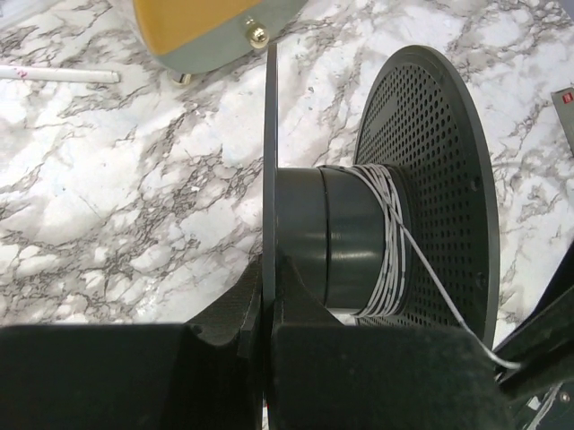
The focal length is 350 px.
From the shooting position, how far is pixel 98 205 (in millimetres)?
349

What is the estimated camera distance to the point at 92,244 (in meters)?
0.342

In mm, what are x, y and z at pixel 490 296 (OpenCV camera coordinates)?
(59, 23, 103)

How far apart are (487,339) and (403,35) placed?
479mm

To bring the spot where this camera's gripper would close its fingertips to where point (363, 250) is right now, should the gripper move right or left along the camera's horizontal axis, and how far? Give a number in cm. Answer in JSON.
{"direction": "right", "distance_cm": 4.0}

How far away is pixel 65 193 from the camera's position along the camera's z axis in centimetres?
34.3

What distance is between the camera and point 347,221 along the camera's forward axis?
16.0cm

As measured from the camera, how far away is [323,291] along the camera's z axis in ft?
0.529

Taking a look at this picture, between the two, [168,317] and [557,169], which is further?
[557,169]

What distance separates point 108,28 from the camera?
0.380m

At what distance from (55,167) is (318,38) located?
338 mm

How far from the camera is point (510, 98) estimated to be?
50.4 cm

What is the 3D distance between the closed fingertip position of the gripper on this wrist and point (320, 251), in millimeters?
22

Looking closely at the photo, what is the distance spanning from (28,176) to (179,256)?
0.539 ft

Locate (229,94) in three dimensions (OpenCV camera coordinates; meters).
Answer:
(-0.070, -0.143, 0.401)

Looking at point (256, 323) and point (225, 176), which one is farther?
point (225, 176)

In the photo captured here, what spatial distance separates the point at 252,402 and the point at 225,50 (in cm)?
35.5

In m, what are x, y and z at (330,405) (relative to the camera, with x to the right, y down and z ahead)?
(0.003, 0.015, 0.029)

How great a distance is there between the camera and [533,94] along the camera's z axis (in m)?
0.516

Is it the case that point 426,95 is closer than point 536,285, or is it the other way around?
point 426,95

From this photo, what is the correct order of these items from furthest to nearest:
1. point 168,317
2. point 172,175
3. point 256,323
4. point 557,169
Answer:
point 557,169 → point 172,175 → point 168,317 → point 256,323

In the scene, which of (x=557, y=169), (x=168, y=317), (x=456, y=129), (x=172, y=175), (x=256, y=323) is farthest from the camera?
(x=557, y=169)

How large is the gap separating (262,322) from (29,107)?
0.382m

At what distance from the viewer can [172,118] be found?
1.250 ft

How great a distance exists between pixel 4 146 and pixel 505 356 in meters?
0.428

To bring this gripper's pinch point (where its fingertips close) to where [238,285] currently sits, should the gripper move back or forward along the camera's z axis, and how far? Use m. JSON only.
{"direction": "back", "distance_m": 0.043}

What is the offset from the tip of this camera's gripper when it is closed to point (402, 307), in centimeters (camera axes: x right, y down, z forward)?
(5.9, 2.2, 1.4)
